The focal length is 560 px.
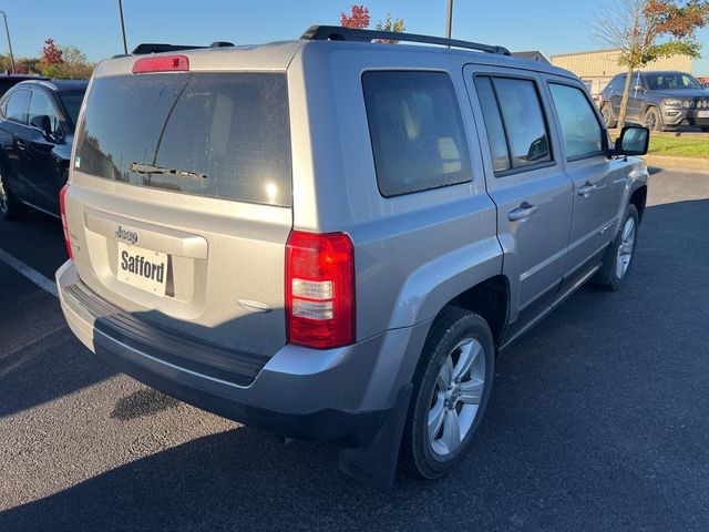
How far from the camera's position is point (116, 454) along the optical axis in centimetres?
271

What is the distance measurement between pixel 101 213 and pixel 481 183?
173 cm

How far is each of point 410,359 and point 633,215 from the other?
383cm

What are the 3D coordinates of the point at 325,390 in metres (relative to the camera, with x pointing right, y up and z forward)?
(-0.10, -0.43, 1.92)

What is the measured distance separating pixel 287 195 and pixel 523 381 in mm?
2193

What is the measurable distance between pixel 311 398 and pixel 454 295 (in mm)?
778

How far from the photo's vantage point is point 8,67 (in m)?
46.0

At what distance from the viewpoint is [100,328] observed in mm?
2496

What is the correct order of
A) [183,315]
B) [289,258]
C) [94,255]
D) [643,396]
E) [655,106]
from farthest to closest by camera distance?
[655,106], [643,396], [94,255], [183,315], [289,258]

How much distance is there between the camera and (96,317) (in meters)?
2.53

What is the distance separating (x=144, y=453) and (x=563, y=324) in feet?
10.2

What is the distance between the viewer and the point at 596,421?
3008 millimetres

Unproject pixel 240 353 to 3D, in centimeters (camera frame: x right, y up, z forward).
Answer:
(-42, -32, 208)

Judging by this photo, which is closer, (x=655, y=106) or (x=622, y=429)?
(x=622, y=429)

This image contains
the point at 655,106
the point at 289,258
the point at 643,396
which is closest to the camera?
the point at 289,258

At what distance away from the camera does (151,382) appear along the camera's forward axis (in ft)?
7.48

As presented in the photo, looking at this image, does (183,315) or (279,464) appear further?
(279,464)

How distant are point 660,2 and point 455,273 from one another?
49.0 feet

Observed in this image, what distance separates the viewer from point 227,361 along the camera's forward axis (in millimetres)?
2068

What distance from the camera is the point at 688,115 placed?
1504 centimetres

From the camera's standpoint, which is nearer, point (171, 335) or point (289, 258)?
point (289, 258)

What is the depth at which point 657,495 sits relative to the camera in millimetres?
2459

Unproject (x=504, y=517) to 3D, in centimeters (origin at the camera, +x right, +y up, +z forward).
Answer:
(63, -105, 234)
